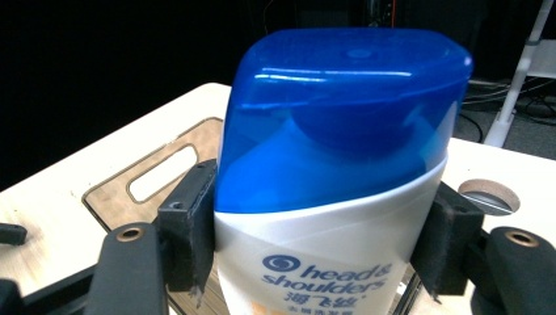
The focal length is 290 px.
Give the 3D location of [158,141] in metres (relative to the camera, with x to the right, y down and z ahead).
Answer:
(-0.194, -0.026, 0.462)

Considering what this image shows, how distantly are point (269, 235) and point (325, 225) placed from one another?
0.014 meters

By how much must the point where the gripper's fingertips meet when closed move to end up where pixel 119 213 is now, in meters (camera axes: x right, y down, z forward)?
(-0.163, 0.048, 0.166)

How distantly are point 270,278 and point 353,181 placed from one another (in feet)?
0.116

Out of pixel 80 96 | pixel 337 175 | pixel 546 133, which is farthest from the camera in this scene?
pixel 546 133

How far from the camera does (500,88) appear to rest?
4.823 feet

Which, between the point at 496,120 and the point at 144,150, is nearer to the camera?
the point at 144,150

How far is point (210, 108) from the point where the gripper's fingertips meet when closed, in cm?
44.0

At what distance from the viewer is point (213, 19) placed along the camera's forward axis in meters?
1.162

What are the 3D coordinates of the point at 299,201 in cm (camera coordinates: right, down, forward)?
(0.5, 1.0, 6.4)

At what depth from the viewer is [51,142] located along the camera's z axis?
89.1 centimetres

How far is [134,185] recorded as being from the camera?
1.240 feet

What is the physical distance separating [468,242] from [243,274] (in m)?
0.058

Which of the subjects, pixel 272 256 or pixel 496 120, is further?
pixel 496 120

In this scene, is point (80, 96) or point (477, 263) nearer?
point (477, 263)

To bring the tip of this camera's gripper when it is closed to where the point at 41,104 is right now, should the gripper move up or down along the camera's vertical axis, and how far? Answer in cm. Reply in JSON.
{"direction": "up", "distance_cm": 16.3}

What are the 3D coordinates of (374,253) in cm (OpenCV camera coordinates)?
(2.4, 2.4, 6.9)

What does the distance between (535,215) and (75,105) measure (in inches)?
43.55

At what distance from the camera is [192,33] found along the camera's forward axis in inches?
43.96

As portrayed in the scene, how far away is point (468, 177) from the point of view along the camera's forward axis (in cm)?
28.3

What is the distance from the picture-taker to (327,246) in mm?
67

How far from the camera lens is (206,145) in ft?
1.071

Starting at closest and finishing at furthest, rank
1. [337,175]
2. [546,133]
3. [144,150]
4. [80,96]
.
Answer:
[337,175] < [144,150] < [80,96] < [546,133]

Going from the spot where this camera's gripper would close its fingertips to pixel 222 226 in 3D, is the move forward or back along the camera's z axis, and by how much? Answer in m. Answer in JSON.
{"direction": "back", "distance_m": 0.037}

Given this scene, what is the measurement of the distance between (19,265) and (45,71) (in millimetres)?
731

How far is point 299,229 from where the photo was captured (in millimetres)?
65

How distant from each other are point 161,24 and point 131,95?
0.902 feet
